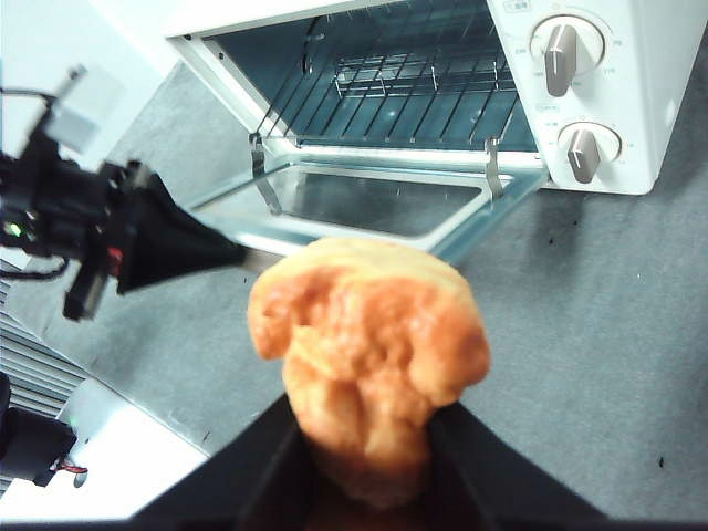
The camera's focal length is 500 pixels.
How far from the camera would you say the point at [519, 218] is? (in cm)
Somewhere near 40.2 cm.
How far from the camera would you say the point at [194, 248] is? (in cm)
Somewhere near 37.8 cm.
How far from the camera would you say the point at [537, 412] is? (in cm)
Somewhere near 32.3 cm.
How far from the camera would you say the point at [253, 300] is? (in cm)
Somewhere near 9.3 cm.
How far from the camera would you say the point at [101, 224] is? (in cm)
Somewhere near 35.2 cm.
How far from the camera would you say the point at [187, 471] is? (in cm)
Somewhere near 43.8 cm.
